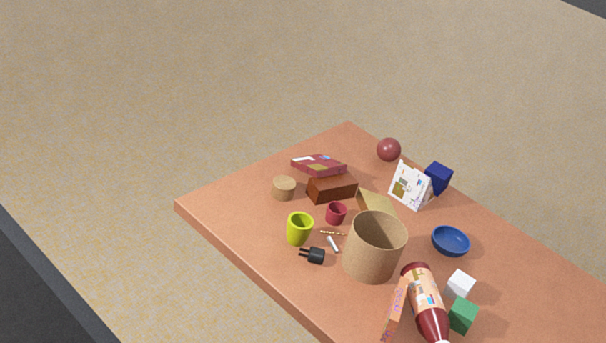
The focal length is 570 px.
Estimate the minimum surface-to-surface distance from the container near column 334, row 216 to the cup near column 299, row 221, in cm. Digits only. 6.1
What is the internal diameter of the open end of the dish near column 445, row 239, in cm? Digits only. 7.0
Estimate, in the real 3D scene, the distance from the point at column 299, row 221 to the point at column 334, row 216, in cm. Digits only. 7.8
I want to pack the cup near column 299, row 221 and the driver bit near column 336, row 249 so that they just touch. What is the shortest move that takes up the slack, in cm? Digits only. 4.0
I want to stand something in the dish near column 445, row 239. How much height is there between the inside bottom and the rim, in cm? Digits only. 1.6
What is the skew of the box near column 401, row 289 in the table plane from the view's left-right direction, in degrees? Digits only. 71
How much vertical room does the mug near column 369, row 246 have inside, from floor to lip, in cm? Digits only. 8.5
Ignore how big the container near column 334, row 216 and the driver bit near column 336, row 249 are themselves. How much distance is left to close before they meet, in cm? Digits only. 3.7
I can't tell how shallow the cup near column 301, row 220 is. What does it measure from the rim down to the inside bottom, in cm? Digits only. 4.7
